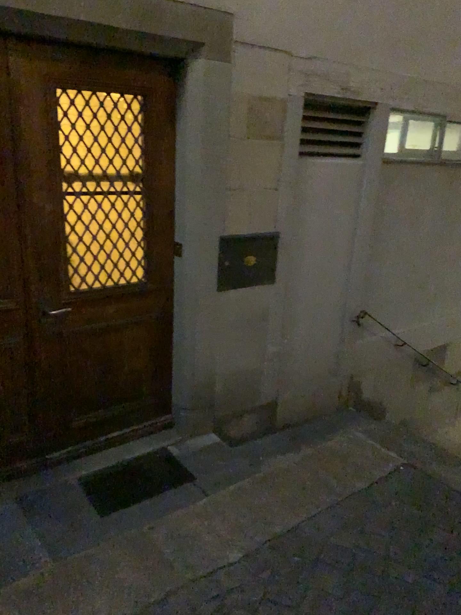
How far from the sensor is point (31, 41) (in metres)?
2.34

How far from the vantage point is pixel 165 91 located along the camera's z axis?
2.81 m

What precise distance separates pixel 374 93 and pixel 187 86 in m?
1.52

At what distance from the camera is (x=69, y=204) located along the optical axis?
2.68m

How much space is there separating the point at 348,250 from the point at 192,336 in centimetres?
148

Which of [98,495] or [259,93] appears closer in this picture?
[98,495]

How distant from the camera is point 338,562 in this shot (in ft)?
5.84

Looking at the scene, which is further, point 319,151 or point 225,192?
point 319,151

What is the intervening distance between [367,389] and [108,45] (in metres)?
3.46

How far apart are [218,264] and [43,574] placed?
6.42 ft

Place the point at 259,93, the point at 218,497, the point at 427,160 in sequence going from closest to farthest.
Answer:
the point at 218,497, the point at 259,93, the point at 427,160

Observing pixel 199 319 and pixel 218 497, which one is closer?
pixel 218 497

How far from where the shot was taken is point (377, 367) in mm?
4547

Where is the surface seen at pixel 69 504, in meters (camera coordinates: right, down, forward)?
(-0.84, 1.07, 2.69)

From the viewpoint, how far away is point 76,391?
118 inches

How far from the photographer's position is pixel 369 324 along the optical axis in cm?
436

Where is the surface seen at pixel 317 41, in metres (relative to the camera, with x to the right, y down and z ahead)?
(0.53, -1.57, 3.10)

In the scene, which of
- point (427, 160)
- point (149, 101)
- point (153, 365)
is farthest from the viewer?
point (427, 160)

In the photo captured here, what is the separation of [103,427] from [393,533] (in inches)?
73.3

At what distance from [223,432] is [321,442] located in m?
1.07

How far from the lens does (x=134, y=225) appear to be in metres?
2.93

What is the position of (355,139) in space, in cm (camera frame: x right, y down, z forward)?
(90, -115, 366)

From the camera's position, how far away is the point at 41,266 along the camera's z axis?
2.65m
